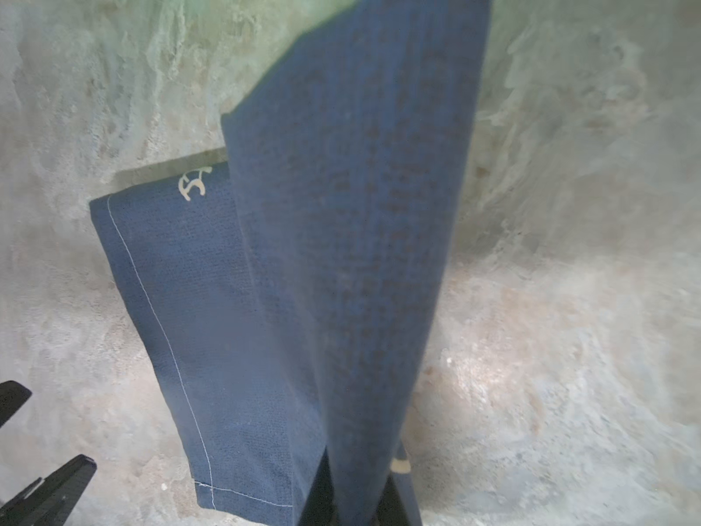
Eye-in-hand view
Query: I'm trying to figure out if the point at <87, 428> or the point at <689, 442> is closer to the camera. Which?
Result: point at <689, 442>
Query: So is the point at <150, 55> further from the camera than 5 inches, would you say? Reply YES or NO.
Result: YES
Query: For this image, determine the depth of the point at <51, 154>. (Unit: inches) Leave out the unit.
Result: 8.9
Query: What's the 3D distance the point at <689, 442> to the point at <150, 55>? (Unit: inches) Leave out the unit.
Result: 12.7
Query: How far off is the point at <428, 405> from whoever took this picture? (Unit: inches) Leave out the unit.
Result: 6.4
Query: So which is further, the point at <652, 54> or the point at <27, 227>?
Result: point at <27, 227>
